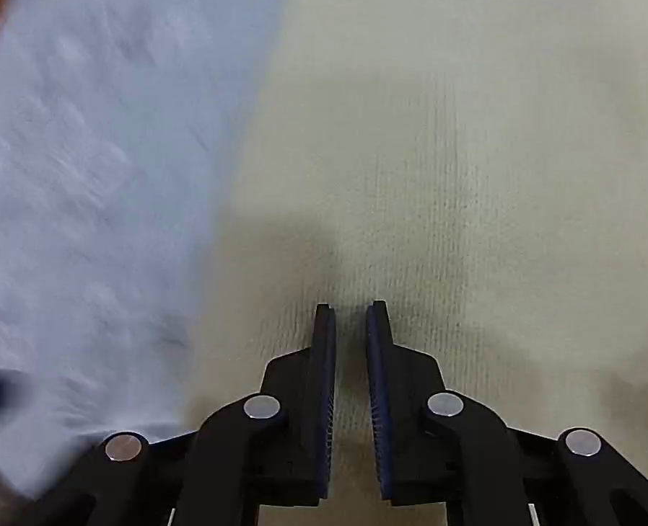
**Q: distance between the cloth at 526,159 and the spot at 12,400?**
Estimated: 15.1 inches.

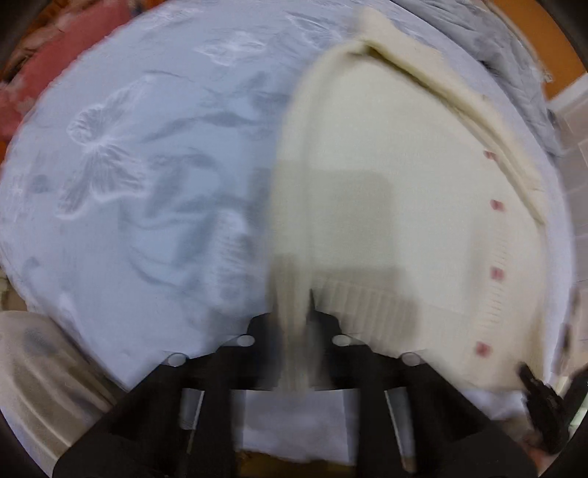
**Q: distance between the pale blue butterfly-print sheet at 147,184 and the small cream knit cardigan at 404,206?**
Estimated: 7.1 inches.

